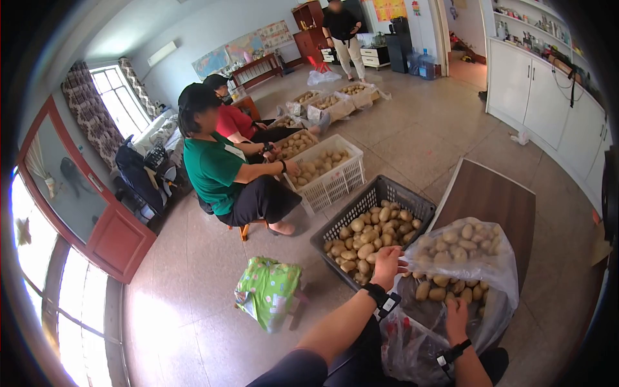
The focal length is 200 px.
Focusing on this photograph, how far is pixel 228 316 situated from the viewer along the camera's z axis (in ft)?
3.204

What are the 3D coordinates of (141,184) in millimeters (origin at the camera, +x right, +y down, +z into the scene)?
(-1827, -126, 1469)

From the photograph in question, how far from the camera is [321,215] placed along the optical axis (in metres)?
1.244

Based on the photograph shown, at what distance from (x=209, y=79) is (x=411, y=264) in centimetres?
178.3

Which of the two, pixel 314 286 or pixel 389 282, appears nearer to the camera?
pixel 389 282

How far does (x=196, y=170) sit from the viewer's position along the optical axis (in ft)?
2.669

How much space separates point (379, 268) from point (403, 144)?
1.354 meters

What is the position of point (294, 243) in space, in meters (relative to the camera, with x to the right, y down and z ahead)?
(-0.133, 0.289, 1.194)

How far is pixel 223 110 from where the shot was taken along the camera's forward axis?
129.3cm

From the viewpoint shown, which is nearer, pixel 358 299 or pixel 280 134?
pixel 358 299

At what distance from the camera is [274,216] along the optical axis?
1060 millimetres

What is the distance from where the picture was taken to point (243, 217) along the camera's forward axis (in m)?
1.033

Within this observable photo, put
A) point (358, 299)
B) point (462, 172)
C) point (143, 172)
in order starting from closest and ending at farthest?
point (358, 299)
point (462, 172)
point (143, 172)

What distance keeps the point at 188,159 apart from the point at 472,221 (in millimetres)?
1271

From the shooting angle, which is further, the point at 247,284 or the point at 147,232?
the point at 147,232

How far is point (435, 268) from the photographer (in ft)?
1.702

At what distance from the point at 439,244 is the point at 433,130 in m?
1.437

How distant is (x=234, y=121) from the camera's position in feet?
4.565

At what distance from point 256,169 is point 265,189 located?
0.123 m

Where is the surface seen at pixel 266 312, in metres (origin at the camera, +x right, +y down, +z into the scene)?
(-0.216, 0.501, 0.734)

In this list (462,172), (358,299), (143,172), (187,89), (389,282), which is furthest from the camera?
(143,172)

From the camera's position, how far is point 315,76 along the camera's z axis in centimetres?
338.5

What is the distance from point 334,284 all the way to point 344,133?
144.4 cm
